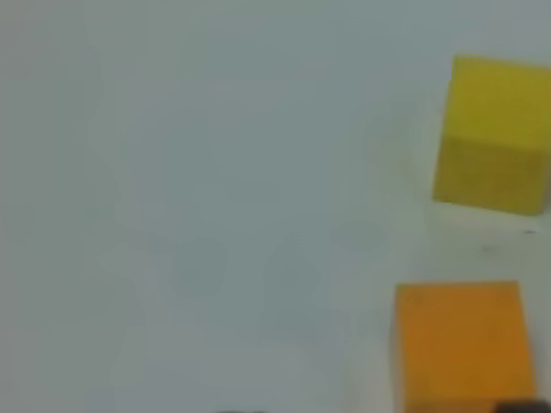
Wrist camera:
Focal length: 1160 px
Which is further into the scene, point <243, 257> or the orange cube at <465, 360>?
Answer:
point <243, 257>
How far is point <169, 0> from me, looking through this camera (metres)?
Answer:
0.508m
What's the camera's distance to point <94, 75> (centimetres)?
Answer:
48.2cm
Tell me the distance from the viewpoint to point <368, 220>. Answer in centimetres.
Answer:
43.6cm
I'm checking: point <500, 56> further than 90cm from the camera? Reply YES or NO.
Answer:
NO
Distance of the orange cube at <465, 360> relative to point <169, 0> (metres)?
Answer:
0.228m
